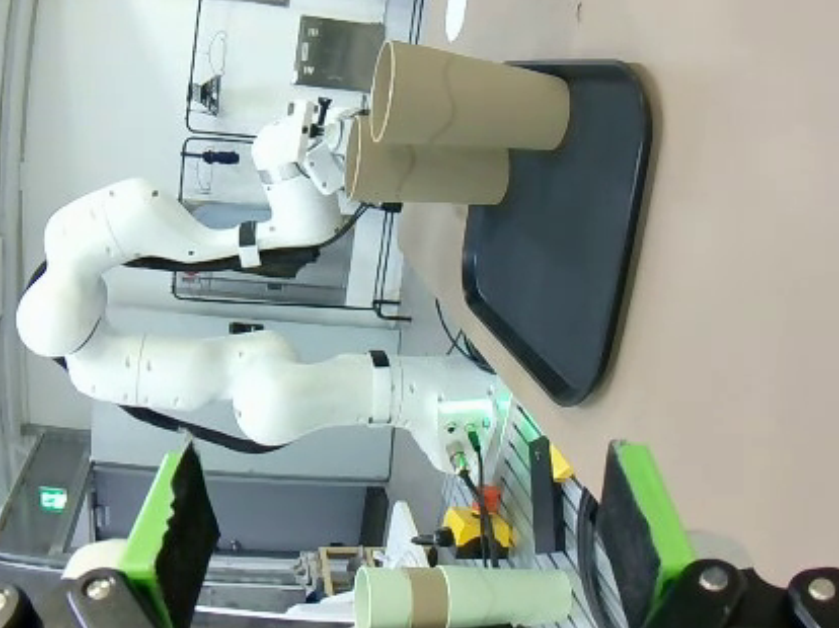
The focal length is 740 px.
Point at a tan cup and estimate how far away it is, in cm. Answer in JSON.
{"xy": [434, 96], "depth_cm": 56.3}
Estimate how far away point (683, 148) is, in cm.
43.6
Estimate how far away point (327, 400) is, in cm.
101.6
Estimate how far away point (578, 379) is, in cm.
53.8
